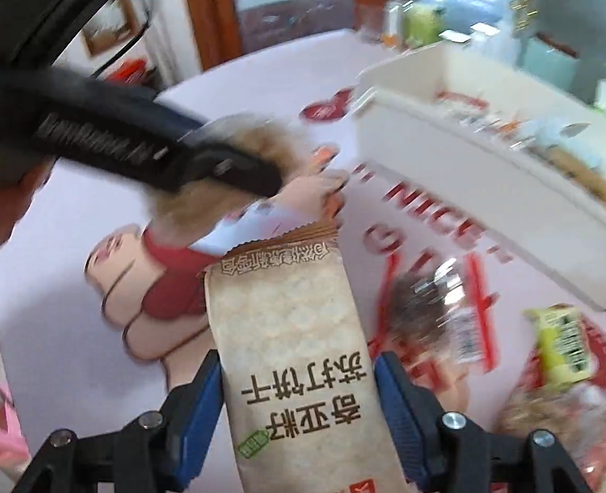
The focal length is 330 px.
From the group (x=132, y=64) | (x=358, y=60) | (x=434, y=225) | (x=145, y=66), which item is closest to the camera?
(x=434, y=225)

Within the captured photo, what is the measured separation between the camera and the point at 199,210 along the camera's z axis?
132 millimetres

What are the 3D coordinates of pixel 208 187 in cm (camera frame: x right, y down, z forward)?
(-4.0, -2.5, 13.1)

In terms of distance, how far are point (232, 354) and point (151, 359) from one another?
13.0 centimetres

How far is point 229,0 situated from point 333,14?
0.823 metres

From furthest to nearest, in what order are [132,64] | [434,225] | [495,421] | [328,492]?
[132,64]
[434,225]
[495,421]
[328,492]

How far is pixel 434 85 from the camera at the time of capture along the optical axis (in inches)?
14.99

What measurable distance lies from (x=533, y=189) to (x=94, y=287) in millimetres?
367

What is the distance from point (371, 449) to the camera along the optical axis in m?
0.095

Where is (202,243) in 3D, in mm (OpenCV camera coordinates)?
(-84, -3, 264)

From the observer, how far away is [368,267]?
9.39 inches

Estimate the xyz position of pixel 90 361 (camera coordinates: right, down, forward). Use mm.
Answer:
(-166, 86, 200)

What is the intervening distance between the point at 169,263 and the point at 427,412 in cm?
23.2

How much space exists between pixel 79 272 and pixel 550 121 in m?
0.523

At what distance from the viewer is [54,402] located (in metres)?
0.176

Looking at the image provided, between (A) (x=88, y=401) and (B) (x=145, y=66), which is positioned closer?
(A) (x=88, y=401)

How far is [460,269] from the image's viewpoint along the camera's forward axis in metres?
0.232

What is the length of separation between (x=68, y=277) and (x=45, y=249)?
78 millimetres

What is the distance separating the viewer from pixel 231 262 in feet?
0.408

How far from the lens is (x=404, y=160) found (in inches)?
10.82

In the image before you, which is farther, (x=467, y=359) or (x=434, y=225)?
(x=434, y=225)

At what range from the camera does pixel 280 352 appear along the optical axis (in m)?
0.109

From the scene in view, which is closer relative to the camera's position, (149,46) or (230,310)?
(230,310)
